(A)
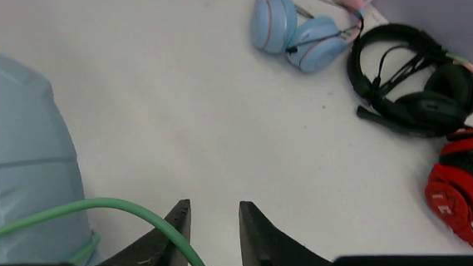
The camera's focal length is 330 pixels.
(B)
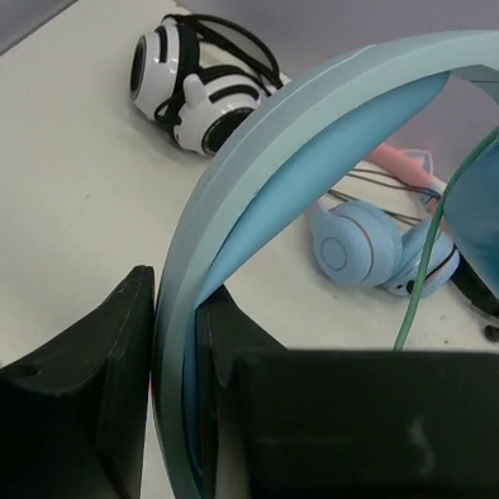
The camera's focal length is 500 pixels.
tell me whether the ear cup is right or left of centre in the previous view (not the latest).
Right
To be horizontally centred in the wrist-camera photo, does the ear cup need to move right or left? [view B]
Left
